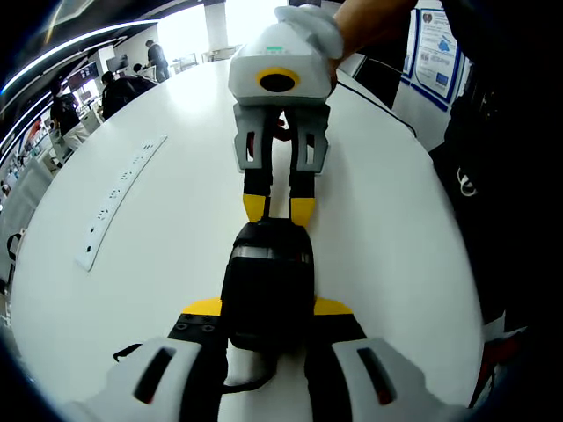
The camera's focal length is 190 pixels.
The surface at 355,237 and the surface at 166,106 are 63.0 cm apart.
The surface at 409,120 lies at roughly 143.6 cm from the camera.
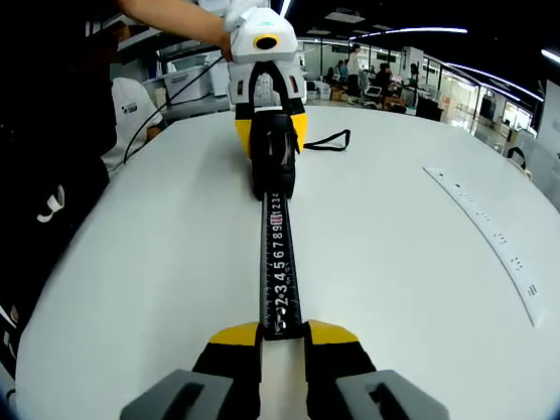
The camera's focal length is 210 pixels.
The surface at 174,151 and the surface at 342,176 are 31.7 cm apart.
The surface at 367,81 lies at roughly 374.3 cm from the camera.
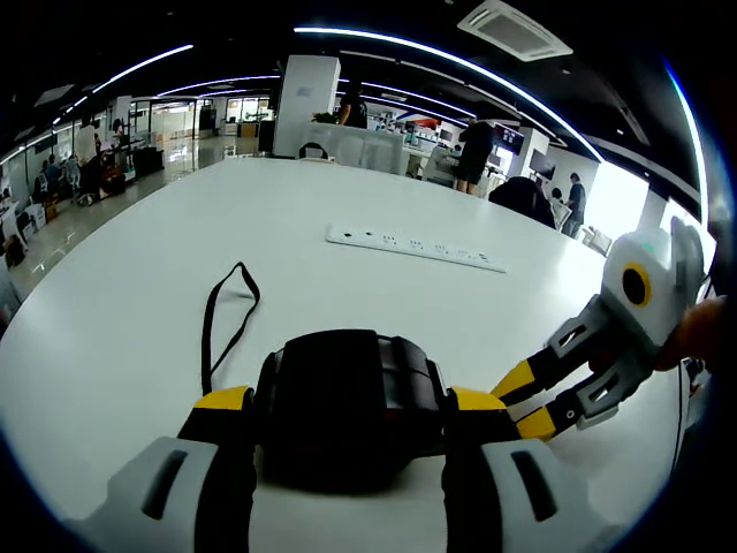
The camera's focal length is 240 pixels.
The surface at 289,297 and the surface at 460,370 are 16.3 cm apart.
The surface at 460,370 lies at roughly 18.1 cm from the camera.
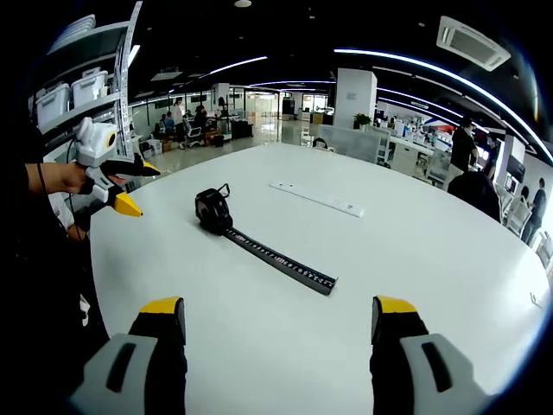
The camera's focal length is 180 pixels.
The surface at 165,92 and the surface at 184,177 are 626.4 cm apart.
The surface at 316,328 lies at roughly 21.2 cm from the camera.
